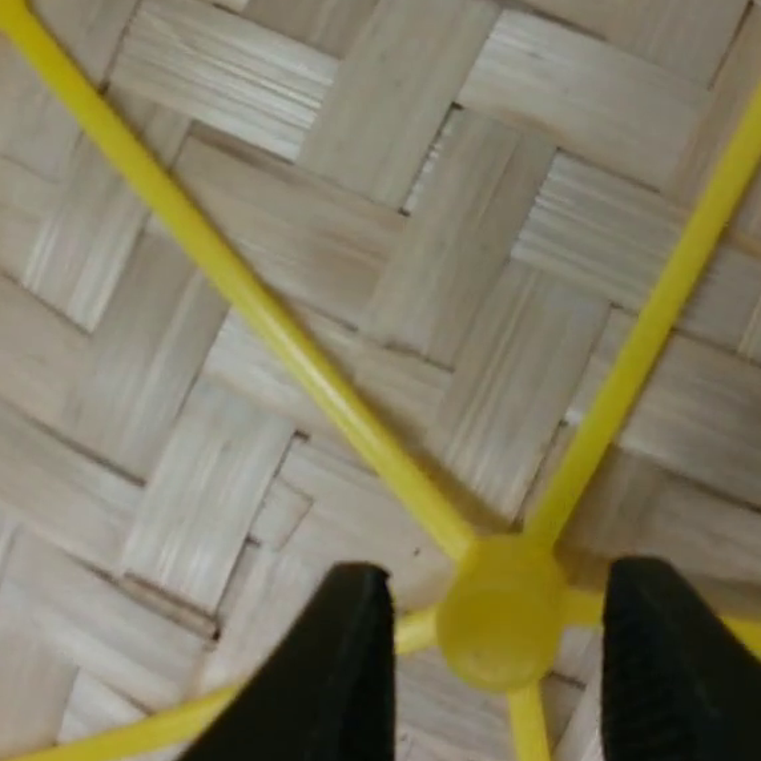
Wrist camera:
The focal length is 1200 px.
For this image, determine the depth of the hub @ x=499, y=612. (in inches) It's 5.4 inches away.
Width of the hub @ x=499, y=612 please. (in inches) I'd say 0.5 inches.
